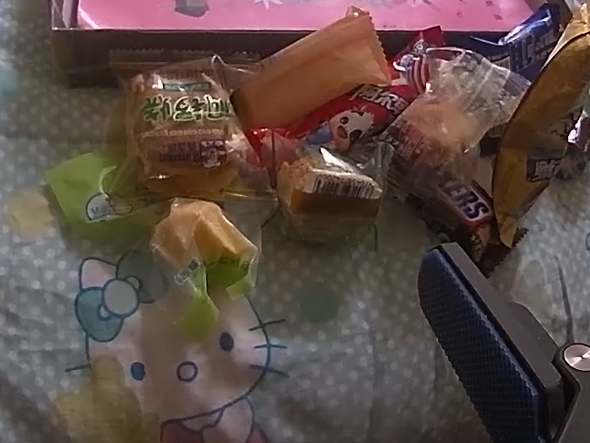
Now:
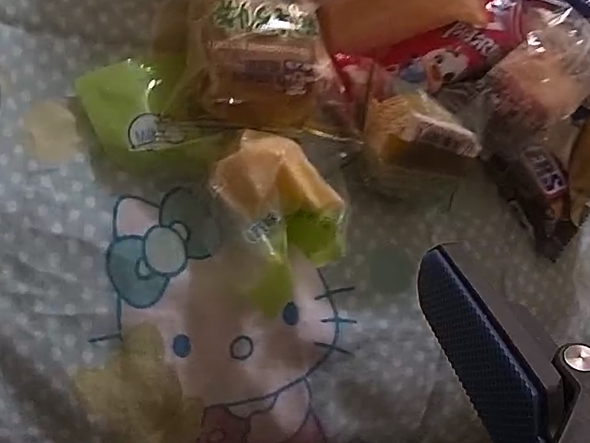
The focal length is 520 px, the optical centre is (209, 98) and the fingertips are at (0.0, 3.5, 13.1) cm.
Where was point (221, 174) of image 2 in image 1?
[158, 235]
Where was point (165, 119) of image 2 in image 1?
[114, 197]
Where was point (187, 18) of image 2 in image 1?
[125, 116]
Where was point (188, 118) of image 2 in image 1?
[134, 195]
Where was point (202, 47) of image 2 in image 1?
[135, 138]
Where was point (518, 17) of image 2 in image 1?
[424, 69]
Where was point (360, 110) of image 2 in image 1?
[271, 173]
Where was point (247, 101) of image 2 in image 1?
[174, 176]
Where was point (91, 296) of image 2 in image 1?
[64, 335]
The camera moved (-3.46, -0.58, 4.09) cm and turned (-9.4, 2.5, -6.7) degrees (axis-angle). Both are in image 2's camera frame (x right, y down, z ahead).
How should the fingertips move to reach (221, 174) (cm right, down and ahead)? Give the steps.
Match in image 1: (158, 235)
Lens distortion: small
With the camera's turn undone = (158, 235) rotated by (9.4, -2.5, 6.7) degrees = (126, 140)
Shift in x = 126 - 221 = -95 px
Pixels from centre = 126 - 209 = -83 px
Depth = (focal length * move right - pixels from centre * move ahead) / shift = (520 * (-3.46) - (-83) * 4.09) / (-95) = (-1799.2 - (-339.47)) / (-95) = -1459.73 / (-95) = 15.4 cm
Right of the camera = (x - centre x) * depth / focal length = (221 - 209) * 15.4 / 520 = 0.4 cm
Down from the camera = (y - centre y) * depth / focal length = (174 - 98) * 15.4 / 520 = 2.3 cm
Offset = (right, down, depth) - fingertips = (0.4, 2.3, 15.4) - (0.0, 3.5, 13.1) = (0.4, -1.2, 2.3) cm
If I closed now, would that point be between the fingertips? no
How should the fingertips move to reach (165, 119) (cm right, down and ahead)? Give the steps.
Match in image 1: (114, 197)
Lens distortion: small
With the camera's turn undone = (114, 197) rotated by (9.4, -2.5, 6.7) degrees = (86, 98)
Shift in x = 86 - 165 = -79 px
Pixels from centre = 86 - 209 = -123 px
Depth = (focal length * move right - pixels from centre * move ahead) / shift = (520 * (-3.46) - (-123) * 4.09) / (-79) = (-1799.2 - (-503.07)) / (-79) = -1296.13 / (-79) = 16.4 cm
Right of the camera = (x - centre x) * depth / focal length = (165 - 209) * 16.4 / 520 = -1.4 cm
Down from the camera = (y - centre y) * depth / focal length = (119 - 98) * 16.4 / 520 = 0.7 cm
Offset = (right, down, depth) - fingertips = (-1.4, 0.7, 16.4) - (0.0, 3.5, 13.1) = (-1.4, -2.8, 3.3) cm
If I closed now, would that point be between the fingertips? no
